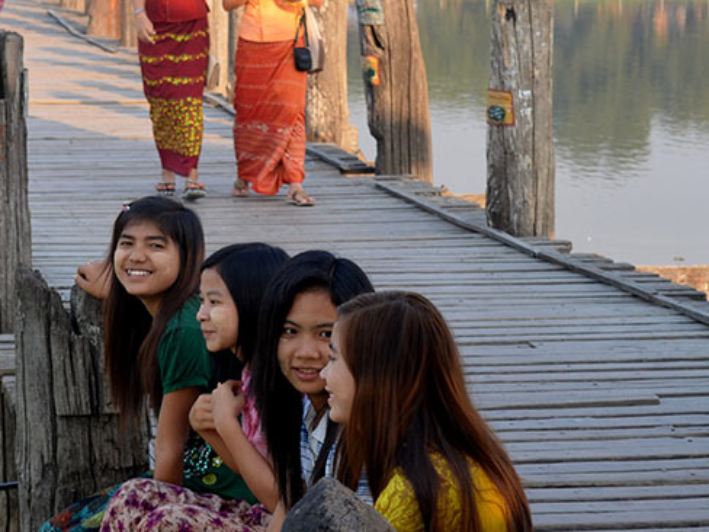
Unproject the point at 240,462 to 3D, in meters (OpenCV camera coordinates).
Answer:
(-0.22, 0.37, 3.27)

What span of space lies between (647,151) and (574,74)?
253 inches

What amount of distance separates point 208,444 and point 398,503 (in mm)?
1016

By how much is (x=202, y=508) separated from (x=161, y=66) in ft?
14.4

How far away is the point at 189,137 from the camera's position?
747 cm

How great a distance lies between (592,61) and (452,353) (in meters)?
30.8

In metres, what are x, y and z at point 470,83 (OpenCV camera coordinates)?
(1.92, -3.03, 28.47)

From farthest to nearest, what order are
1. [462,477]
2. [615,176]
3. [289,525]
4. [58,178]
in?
[615,176]
[58,178]
[462,477]
[289,525]

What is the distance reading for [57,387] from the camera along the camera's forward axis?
3773 mm

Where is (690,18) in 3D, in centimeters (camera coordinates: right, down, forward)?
(837, -617, 4279)

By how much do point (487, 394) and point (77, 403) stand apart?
1.46 meters

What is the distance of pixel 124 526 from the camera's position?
3.31m

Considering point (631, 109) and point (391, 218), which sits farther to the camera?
point (631, 109)

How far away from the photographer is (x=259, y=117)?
7466mm

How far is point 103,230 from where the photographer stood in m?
6.79

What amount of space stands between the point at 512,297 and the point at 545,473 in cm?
184

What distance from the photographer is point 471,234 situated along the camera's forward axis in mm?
7228

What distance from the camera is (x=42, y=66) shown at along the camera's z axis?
1302 centimetres

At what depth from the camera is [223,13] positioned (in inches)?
522

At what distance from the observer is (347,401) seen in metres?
2.76

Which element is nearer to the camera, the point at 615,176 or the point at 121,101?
the point at 121,101

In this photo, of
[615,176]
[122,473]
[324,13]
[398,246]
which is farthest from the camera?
[615,176]

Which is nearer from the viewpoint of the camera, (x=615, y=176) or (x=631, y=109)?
(x=615, y=176)
